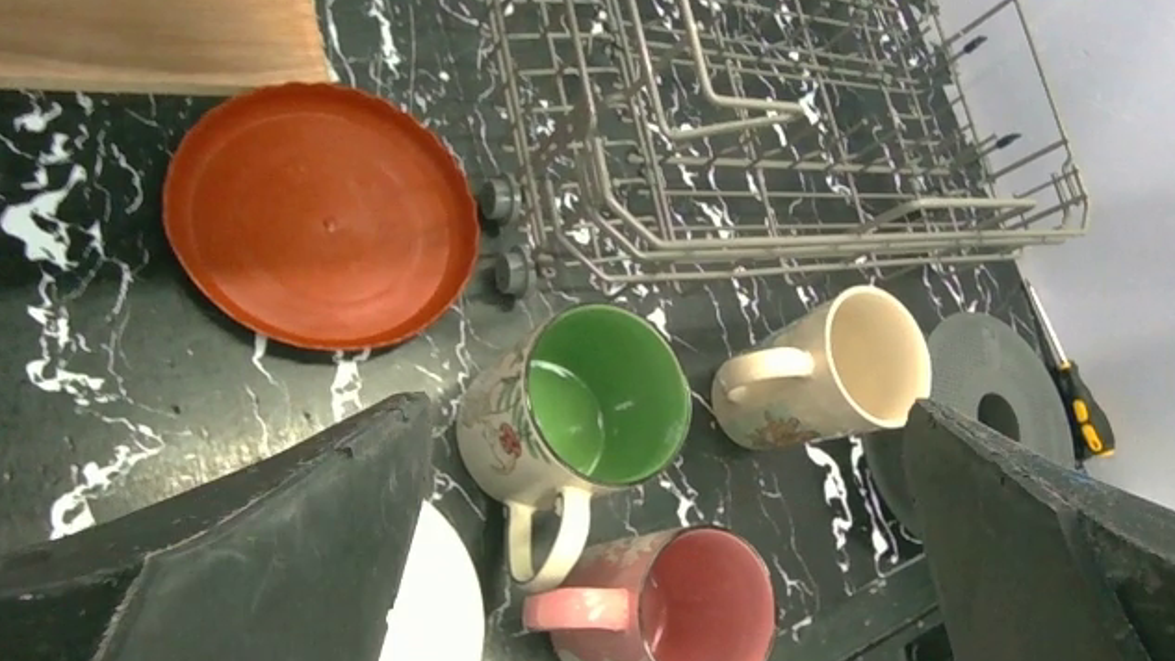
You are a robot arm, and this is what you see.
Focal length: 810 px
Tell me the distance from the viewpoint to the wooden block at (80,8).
It's 43.9cm away.
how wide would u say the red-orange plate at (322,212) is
Probably around 17.3cm.
